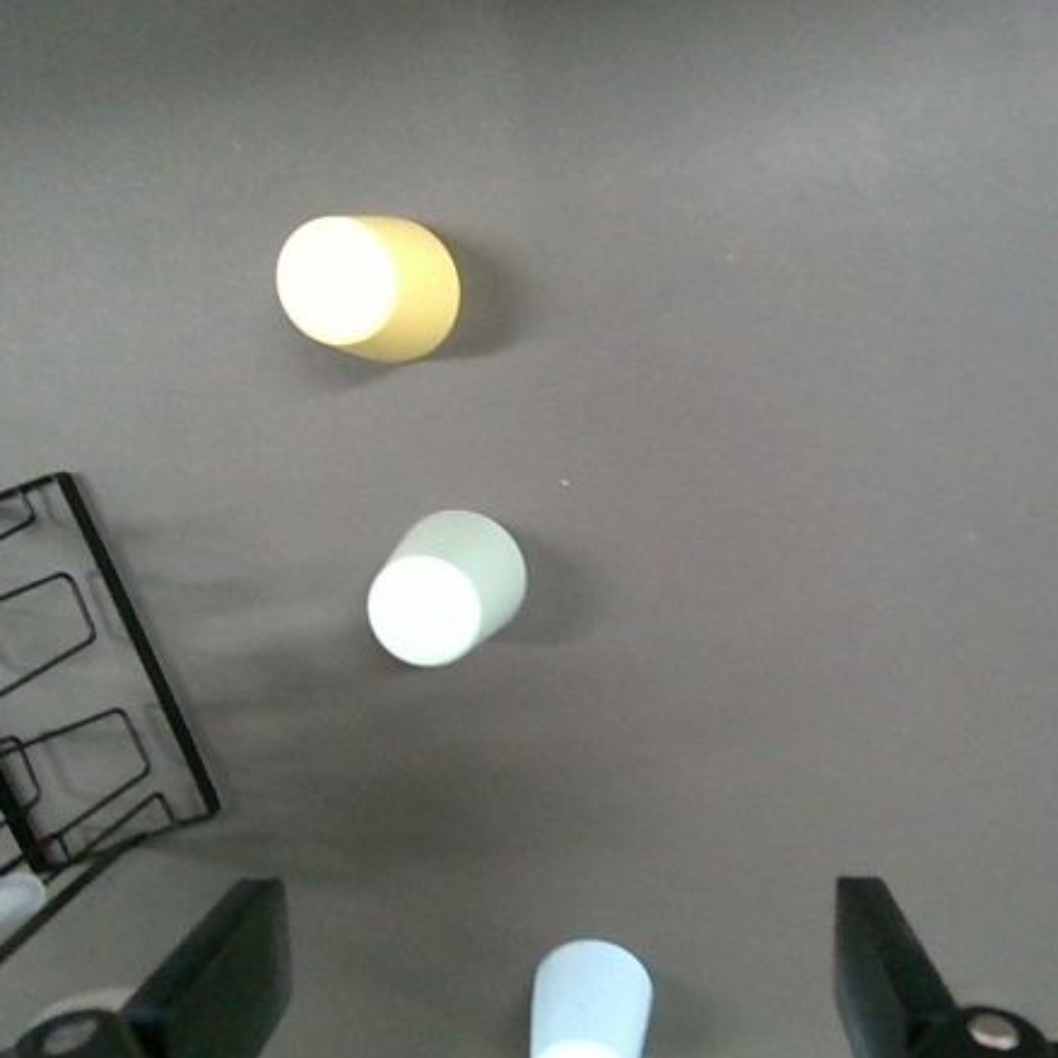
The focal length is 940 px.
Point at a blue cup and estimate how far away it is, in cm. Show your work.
Position in the image: (594, 1030)
Edge pixels: (532, 1032), (647, 1037)
Span in the image = √((647 - 532)² + (1037 - 1032)²) = 115 px
Real span ≈ 7.0 cm
Distance from the camera = focal length · real span / span in the image = 940 · 7.0 / 115 = 57.2 cm
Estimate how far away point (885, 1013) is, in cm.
11.9
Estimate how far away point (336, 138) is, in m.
0.48
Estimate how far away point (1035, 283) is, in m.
0.48
